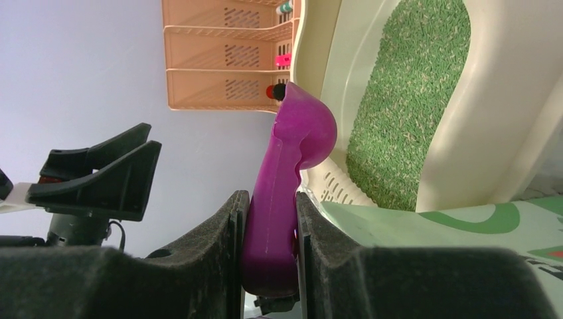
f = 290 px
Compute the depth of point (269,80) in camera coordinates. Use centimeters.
74.6 cm

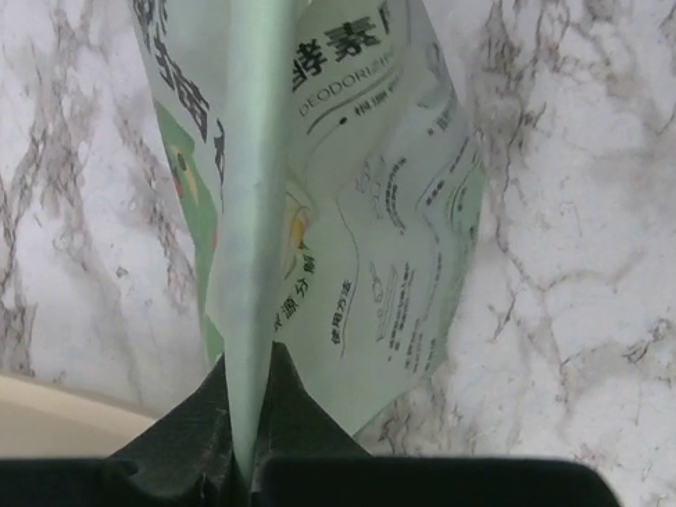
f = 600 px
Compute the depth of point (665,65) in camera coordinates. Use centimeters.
33.2 cm

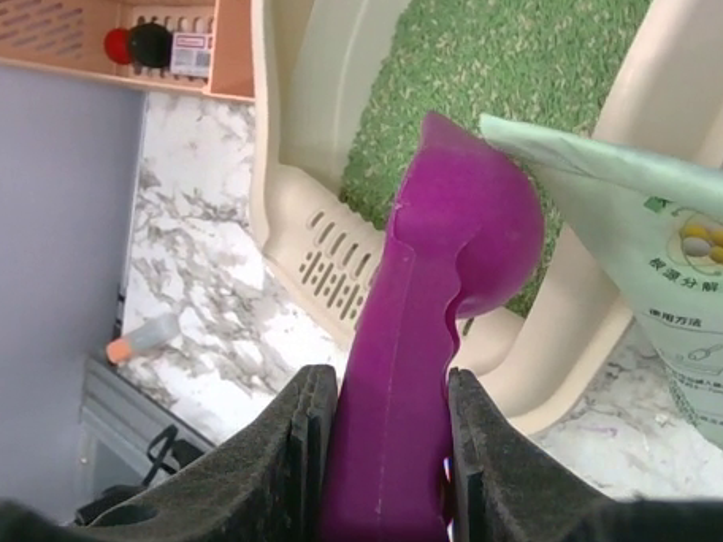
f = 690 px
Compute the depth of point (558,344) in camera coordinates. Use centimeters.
33.2 cm

